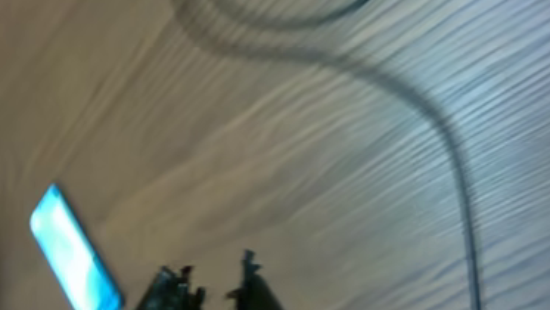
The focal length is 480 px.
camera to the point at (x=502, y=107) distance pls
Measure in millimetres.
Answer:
305 mm
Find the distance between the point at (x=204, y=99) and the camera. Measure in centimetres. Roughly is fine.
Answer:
41 cm
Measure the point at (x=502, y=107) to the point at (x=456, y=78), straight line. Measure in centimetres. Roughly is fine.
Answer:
3 cm
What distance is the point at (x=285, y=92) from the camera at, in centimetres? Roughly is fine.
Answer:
37 cm
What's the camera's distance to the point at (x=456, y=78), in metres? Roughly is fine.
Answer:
0.32 m
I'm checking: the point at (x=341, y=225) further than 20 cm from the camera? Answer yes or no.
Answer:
yes
